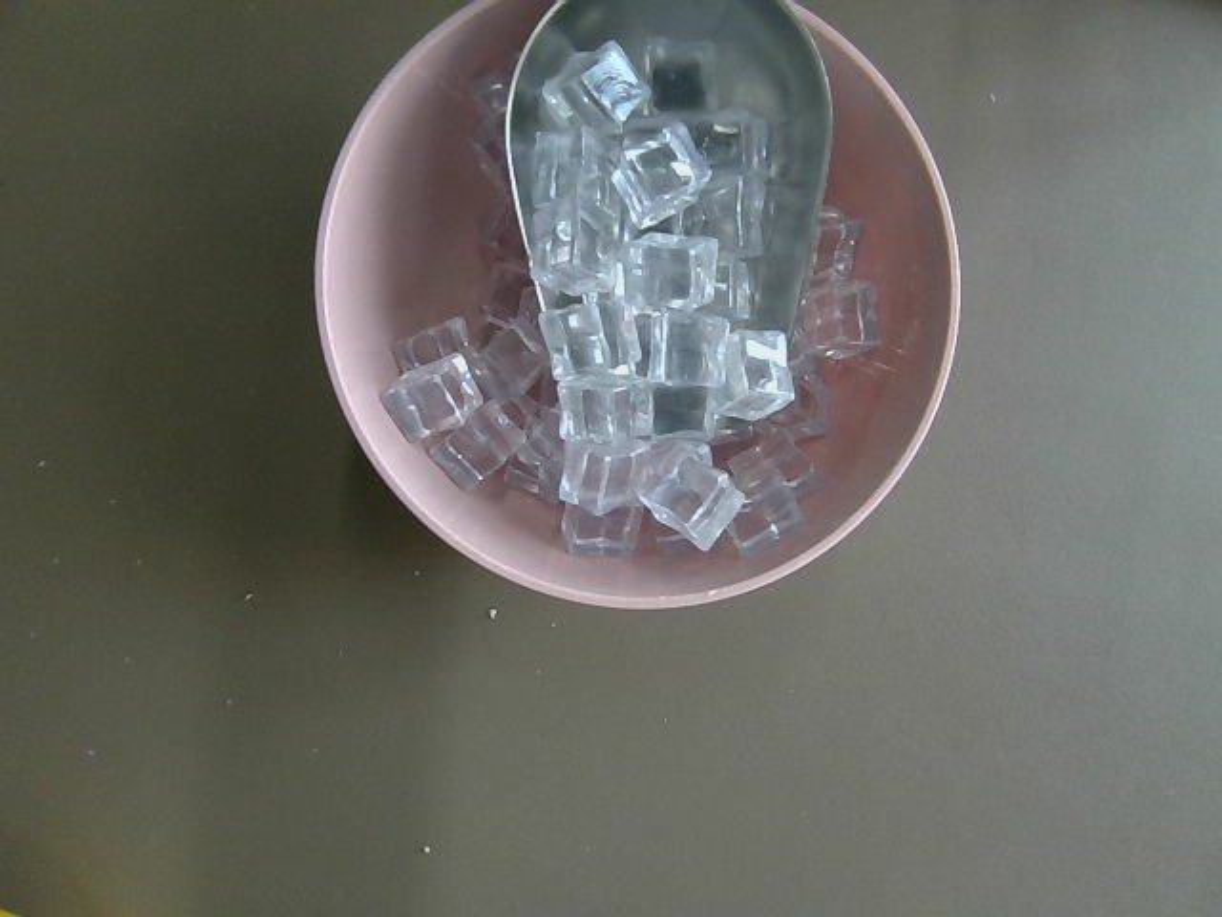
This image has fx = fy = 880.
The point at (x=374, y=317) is 6.5 cm above the tabletop.
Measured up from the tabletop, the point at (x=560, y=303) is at 8.6 cm.
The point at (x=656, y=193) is 9.6 cm above the tabletop.
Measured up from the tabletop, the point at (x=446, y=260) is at 3.0 cm.
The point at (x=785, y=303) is 8.6 cm above the tabletop.
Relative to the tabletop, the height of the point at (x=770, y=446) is 5.6 cm.
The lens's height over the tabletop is 36.8 cm.
